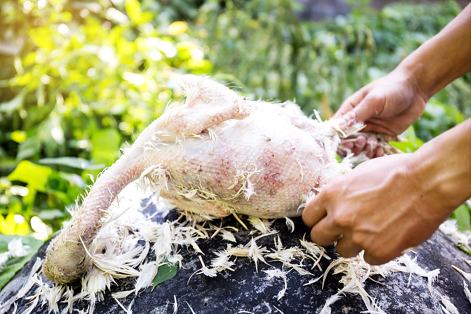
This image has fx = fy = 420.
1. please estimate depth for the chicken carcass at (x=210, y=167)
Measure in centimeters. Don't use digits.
fifty centimetres
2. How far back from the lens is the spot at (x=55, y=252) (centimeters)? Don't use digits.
fifty centimetres
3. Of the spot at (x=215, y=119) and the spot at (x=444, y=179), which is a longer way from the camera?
the spot at (x=215, y=119)
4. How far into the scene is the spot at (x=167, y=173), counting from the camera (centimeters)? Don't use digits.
fifty-one centimetres
